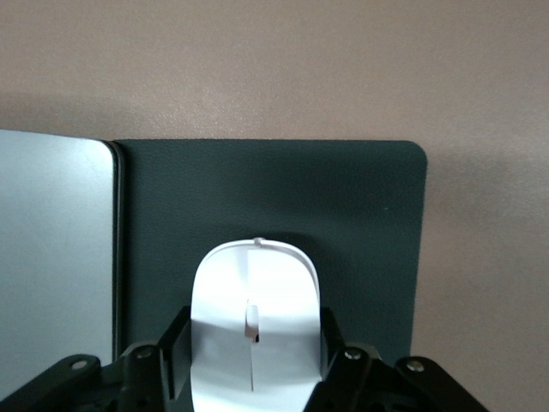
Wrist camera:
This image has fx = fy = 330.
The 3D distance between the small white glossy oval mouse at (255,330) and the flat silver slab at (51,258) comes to 118 millimetres.
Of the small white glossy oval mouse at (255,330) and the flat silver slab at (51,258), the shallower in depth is the small white glossy oval mouse.
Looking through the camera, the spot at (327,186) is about 164 millimetres away.
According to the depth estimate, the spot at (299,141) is 162 millimetres from the camera.
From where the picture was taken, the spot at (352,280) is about 171 millimetres away.
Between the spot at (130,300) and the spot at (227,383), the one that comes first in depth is the spot at (227,383).
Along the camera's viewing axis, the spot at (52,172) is 162 millimetres out.
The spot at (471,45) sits 150 millimetres from the camera.
